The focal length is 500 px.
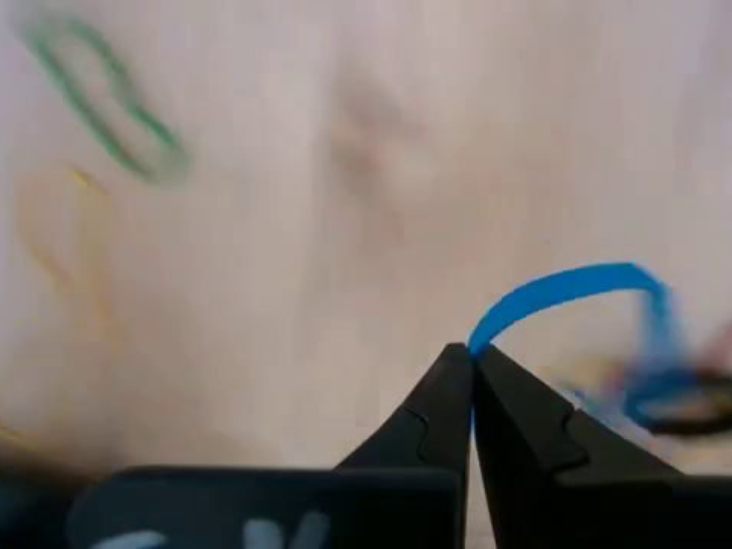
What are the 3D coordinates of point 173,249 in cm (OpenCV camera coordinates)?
(-8.4, -1.1, 22.4)

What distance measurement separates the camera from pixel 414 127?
0.197m

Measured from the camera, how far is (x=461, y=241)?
0.670ft

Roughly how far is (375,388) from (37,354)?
16.2 cm

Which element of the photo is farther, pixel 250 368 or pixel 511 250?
pixel 250 368

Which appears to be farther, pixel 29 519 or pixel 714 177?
pixel 29 519

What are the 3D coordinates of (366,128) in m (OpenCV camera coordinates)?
(0.001, -0.058, 0.200)

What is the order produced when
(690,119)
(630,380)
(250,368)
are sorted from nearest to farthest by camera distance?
(690,119)
(630,380)
(250,368)

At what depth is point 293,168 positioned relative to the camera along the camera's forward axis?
20.8 centimetres

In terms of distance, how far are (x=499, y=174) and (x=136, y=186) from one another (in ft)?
0.503

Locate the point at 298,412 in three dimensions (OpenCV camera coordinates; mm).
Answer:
(-31, 65, 234)

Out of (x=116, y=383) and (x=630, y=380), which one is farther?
(x=116, y=383)

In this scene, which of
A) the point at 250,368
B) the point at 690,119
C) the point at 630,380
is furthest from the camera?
the point at 250,368

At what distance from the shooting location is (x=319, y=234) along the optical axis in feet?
0.698

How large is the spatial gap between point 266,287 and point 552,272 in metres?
0.124

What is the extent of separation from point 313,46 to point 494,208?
9.6 cm

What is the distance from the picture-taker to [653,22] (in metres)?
0.175

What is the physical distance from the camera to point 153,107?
0.690ft

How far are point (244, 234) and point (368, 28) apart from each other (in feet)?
0.320

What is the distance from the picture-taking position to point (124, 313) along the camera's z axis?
9.24 inches

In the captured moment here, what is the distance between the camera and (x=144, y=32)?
204 millimetres

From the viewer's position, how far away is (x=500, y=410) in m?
0.074

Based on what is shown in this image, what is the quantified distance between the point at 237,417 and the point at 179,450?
0.120ft
